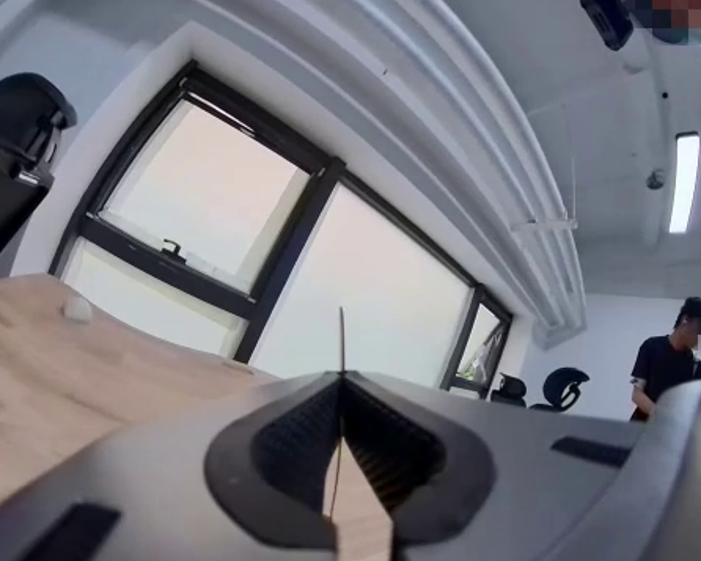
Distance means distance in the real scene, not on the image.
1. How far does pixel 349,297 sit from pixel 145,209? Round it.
My estimate is 108 cm.
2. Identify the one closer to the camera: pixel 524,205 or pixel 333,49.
Pixel 333,49 is closest.
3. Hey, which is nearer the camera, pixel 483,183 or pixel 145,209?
It's pixel 145,209.
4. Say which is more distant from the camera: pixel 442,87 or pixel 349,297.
Pixel 349,297 is further away.
